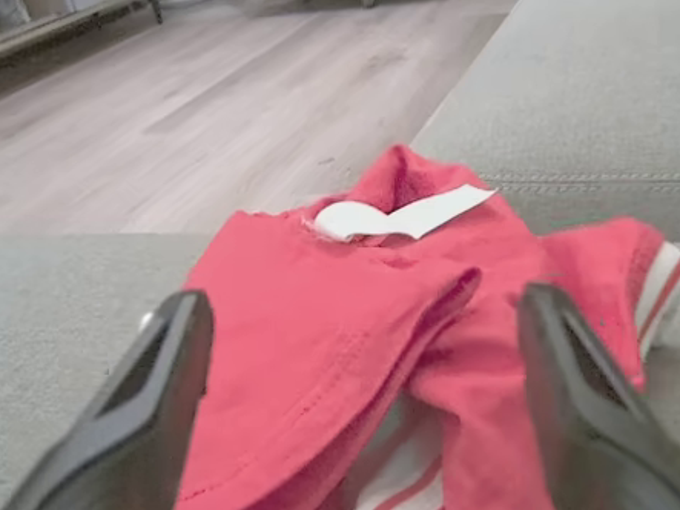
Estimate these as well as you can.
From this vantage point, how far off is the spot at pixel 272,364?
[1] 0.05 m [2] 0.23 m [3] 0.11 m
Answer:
[2]
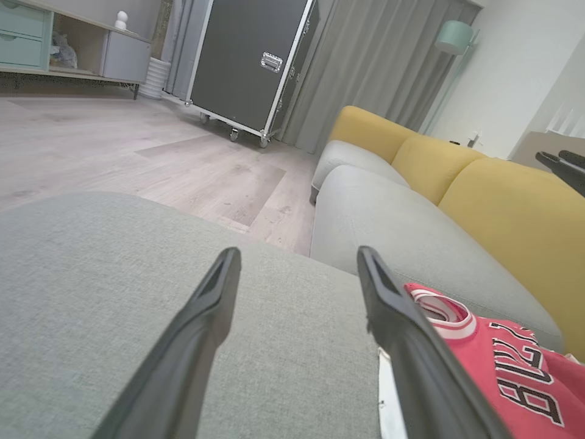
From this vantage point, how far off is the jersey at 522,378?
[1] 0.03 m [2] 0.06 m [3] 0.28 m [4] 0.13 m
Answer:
[3]
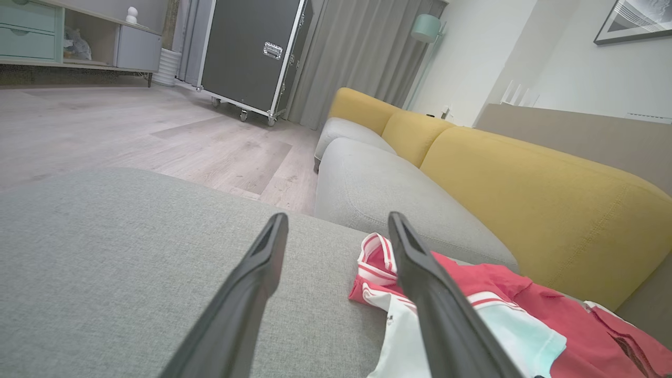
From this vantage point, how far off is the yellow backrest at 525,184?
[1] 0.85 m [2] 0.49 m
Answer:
[1]
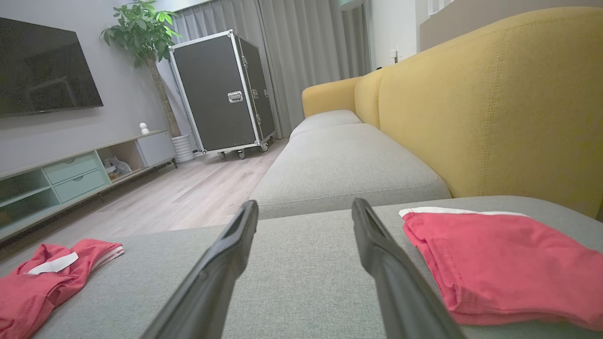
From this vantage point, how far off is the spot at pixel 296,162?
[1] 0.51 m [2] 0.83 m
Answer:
[2]
